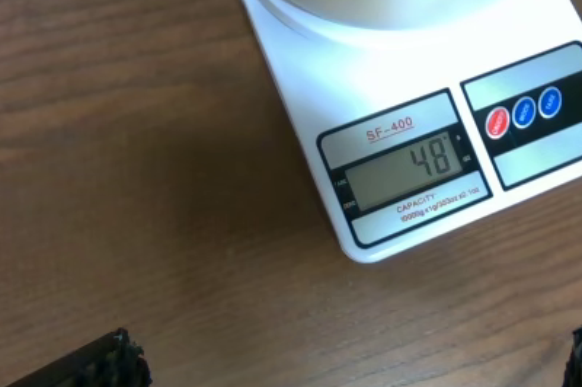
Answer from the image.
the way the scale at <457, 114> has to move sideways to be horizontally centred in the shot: left.
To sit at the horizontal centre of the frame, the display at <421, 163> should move left.
